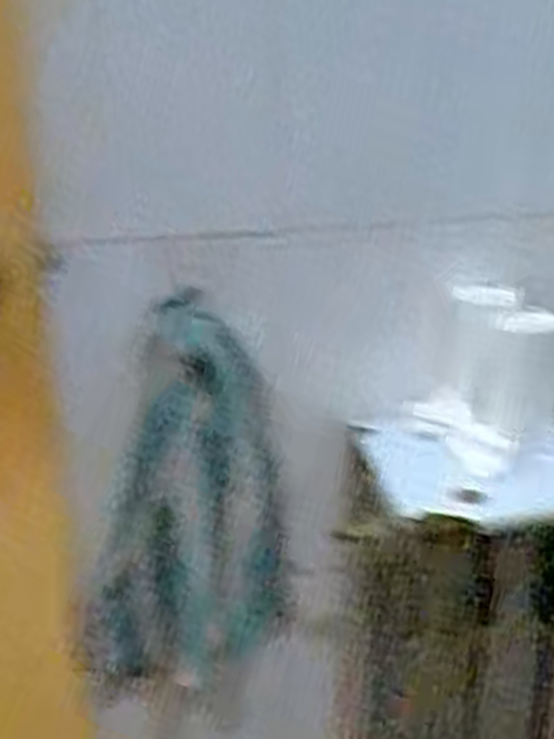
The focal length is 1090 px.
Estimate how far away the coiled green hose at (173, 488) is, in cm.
81.8
